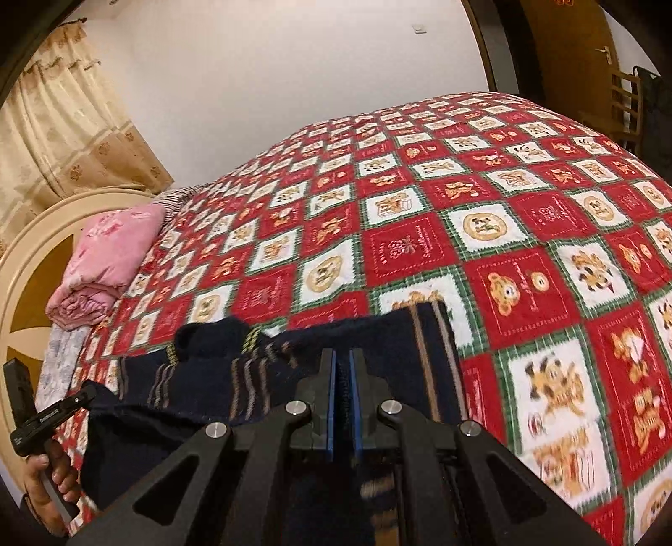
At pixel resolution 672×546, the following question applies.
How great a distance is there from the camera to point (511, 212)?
245mm

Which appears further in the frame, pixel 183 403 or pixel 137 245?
pixel 137 245

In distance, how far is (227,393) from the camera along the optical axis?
0.720ft

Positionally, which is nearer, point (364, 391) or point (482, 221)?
point (364, 391)

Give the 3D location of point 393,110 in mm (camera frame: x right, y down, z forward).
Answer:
(218, -706, 824)

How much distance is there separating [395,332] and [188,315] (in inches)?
12.74

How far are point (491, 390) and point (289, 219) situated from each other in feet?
1.317

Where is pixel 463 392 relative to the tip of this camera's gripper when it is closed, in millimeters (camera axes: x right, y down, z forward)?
(81, 31, 17)

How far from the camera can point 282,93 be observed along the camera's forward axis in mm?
1309

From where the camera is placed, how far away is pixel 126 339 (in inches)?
16.25

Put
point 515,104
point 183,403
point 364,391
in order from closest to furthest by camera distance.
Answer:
point 364,391
point 183,403
point 515,104

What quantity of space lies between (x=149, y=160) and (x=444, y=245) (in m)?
1.785

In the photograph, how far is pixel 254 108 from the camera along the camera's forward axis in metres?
1.328

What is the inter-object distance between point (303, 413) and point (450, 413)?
0.109 meters

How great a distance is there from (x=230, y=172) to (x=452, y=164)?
40.84 inches

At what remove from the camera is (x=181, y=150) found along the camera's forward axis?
1.323 metres

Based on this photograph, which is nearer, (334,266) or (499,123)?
(334,266)

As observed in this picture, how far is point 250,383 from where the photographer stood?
21.6 cm

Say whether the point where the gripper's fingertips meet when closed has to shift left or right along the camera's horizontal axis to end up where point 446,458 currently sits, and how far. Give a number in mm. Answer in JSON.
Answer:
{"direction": "right", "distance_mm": 31}

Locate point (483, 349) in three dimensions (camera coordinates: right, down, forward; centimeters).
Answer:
(11.2, 4.6, 17.3)

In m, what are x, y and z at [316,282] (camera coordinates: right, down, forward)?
(-0.025, -0.009, 0.303)

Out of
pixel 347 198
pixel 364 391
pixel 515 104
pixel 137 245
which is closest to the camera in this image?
pixel 364 391

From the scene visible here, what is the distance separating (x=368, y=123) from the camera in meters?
0.752

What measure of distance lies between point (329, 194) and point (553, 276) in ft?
1.233

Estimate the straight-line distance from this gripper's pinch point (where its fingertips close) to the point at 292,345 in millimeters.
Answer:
96

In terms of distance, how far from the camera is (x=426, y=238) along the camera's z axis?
26.9cm

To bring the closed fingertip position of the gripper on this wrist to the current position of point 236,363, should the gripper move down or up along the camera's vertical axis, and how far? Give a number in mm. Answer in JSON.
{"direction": "down", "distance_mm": 35}
